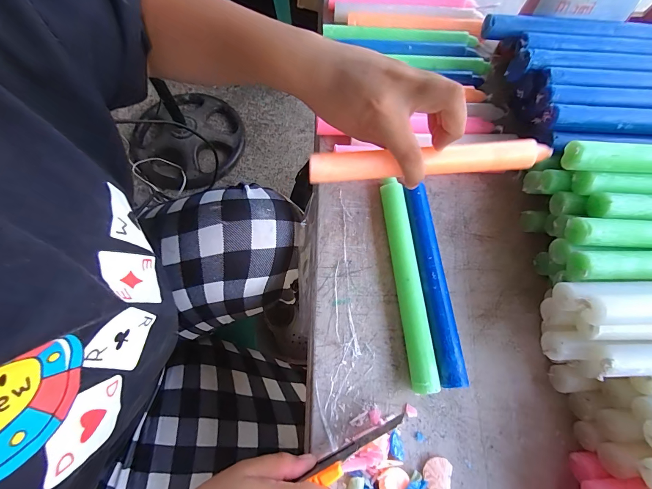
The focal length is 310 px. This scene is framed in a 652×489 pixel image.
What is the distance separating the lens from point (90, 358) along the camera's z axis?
0.728 feet

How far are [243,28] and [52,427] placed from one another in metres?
0.320

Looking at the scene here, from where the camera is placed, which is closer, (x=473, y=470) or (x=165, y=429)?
(x=473, y=470)

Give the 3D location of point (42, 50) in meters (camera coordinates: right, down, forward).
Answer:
(-0.183, -0.125, 0.200)

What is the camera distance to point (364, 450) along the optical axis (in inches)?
9.88

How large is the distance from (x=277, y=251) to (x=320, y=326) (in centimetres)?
9.5

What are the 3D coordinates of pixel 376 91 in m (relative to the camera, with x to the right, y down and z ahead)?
(0.036, -0.110, 0.221)

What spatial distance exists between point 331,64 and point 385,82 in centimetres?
4.6

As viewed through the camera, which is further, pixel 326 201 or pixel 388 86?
pixel 326 201

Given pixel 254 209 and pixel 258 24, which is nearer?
pixel 258 24

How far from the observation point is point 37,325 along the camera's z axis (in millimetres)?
163

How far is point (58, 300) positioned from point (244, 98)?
1.253 metres

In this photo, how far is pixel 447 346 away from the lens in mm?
269

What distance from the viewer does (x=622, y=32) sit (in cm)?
33.4

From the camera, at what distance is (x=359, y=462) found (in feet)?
0.821

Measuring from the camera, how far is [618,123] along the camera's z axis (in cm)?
29.3

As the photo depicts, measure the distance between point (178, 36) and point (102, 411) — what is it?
32.4cm

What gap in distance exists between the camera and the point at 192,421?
1.341ft

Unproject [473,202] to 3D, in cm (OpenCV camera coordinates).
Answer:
(16.2, -4.6, 34.1)

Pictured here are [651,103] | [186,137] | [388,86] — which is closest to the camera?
[388,86]

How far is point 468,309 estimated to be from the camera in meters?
0.302

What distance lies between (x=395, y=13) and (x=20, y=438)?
539mm

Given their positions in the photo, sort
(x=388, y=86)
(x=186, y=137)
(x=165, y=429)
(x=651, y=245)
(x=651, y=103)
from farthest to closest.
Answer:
(x=186, y=137) > (x=165, y=429) > (x=651, y=103) > (x=651, y=245) > (x=388, y=86)
